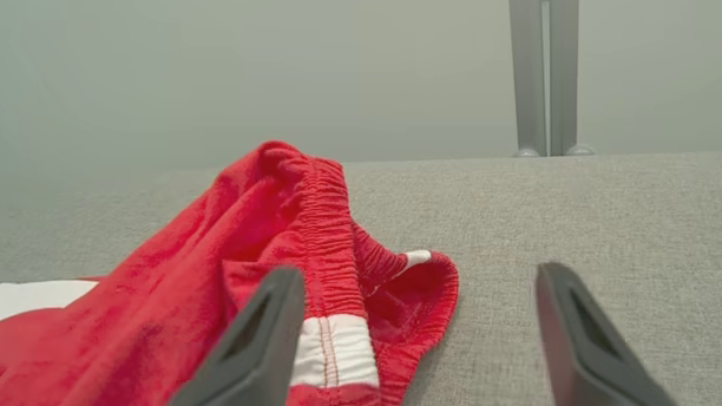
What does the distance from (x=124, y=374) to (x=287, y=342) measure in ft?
0.40

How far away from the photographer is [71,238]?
455 mm

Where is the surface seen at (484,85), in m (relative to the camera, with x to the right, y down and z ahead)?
(0.154, -0.145, 0.725)

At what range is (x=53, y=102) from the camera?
0.94m

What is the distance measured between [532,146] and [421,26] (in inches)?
8.08

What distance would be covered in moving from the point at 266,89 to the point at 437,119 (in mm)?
239

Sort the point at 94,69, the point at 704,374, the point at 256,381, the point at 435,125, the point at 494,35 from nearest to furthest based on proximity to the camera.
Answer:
the point at 256,381 → the point at 704,374 → the point at 494,35 → the point at 435,125 → the point at 94,69

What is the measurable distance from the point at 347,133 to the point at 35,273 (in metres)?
0.47

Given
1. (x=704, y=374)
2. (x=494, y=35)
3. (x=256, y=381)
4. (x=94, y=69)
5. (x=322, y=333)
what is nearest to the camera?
(x=256, y=381)

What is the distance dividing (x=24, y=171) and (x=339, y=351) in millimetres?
1028

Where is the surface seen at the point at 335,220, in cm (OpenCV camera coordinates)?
(-1.0, 0.7, 23.1)

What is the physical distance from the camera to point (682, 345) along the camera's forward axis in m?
0.24

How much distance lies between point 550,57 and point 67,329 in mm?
602

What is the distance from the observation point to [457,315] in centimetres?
28.5

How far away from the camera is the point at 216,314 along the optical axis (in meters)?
0.21

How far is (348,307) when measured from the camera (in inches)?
8.06

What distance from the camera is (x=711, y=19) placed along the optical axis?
0.61 meters

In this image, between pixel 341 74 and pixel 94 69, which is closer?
pixel 341 74

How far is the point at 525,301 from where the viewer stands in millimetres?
284

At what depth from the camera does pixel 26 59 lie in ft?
3.01

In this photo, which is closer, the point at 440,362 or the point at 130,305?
the point at 130,305

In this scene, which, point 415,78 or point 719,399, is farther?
point 415,78

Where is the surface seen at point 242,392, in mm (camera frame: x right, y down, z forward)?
(-16, 26, 80)
